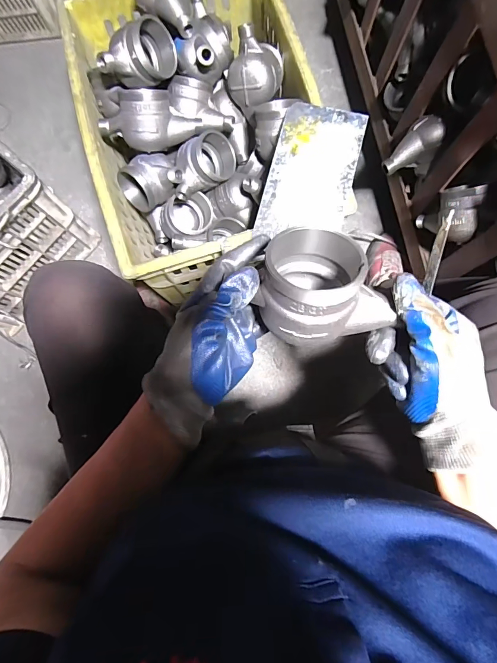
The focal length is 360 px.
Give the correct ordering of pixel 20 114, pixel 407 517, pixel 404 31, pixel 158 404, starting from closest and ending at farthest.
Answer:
pixel 407 517 → pixel 158 404 → pixel 404 31 → pixel 20 114

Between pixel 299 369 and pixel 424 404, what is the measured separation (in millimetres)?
509

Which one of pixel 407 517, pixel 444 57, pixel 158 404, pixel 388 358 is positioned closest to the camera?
pixel 407 517

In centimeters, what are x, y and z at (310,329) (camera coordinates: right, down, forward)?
(5.0, -0.2, 28.6)

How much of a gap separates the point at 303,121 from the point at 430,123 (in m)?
0.207

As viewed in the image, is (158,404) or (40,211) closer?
(158,404)

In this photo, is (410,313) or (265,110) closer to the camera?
(410,313)

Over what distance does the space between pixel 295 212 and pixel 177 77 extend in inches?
12.16

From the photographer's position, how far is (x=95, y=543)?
22.9cm

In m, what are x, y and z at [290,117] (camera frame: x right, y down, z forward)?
(0.062, -0.317, 0.531)

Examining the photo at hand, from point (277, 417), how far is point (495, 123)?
0.608 m

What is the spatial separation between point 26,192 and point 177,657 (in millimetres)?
663

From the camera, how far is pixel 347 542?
0.675 feet

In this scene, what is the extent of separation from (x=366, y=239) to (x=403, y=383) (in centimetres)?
58.0

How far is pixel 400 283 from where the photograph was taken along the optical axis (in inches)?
11.14

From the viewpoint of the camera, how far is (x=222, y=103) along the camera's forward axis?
633 millimetres

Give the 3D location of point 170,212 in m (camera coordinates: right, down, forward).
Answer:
(-0.136, -0.208, 0.621)

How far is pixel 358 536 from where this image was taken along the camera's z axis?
0.208m

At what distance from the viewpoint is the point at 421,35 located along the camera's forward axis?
1.956ft

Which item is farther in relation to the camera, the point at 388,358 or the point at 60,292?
the point at 60,292

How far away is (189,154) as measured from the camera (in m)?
0.578

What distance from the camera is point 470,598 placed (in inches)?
6.83

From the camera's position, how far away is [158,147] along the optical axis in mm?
571
